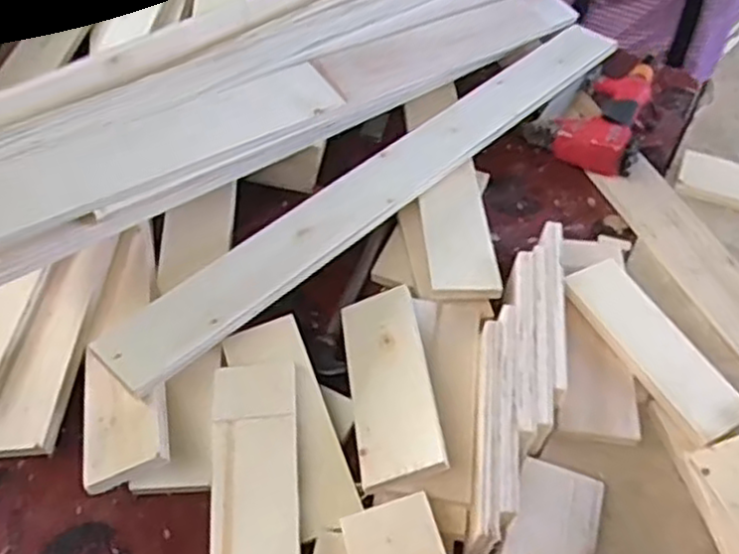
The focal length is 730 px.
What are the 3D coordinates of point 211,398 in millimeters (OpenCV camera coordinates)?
(-139, 107, 639)

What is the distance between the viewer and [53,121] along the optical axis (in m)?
0.64

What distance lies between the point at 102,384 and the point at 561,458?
0.41m

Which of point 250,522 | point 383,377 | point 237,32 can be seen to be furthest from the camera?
point 237,32

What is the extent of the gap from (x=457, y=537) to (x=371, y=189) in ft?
1.18

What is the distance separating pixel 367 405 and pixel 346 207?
22.4 cm

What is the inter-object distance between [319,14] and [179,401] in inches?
18.94

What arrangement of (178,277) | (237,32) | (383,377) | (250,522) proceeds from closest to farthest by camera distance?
(250,522) → (383,377) → (178,277) → (237,32)

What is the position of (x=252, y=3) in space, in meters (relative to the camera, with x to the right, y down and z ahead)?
(-0.139, -0.326, 0.866)

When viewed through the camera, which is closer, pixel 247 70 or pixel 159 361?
pixel 159 361

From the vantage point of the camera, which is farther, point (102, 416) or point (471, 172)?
point (471, 172)

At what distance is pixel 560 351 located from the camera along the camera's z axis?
25.95 inches

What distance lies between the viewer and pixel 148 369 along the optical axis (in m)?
0.61

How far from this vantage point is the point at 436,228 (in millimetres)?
766

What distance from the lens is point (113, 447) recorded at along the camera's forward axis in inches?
23.24

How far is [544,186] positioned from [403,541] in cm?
49.7

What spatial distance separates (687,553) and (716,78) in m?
0.72

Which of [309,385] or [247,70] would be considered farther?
[247,70]

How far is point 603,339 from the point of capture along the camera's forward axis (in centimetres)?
69.3

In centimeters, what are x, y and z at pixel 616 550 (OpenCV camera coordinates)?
(20.3, 22.5, 59.8)

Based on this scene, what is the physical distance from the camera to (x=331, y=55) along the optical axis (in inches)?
31.62

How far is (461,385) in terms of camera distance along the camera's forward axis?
656mm

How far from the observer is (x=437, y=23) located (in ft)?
2.79
